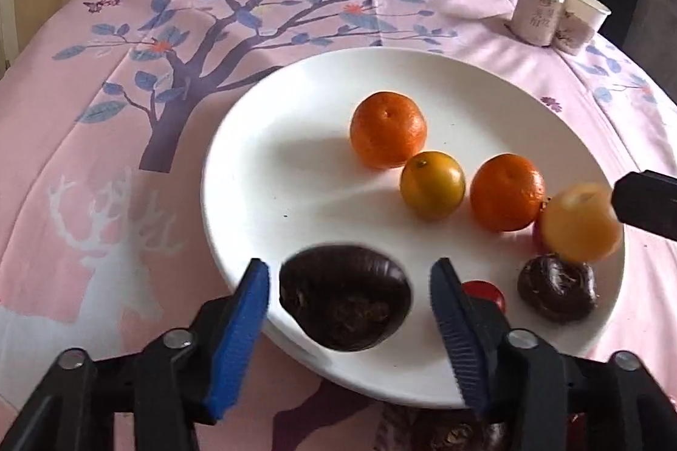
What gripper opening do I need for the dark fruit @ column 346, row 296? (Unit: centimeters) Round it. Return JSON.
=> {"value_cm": 4}
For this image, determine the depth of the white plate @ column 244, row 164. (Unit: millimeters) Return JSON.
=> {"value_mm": 209}
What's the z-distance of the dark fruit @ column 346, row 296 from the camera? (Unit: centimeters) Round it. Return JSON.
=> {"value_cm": 11}
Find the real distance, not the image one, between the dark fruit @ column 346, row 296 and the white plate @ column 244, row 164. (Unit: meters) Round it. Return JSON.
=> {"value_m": 0.12}
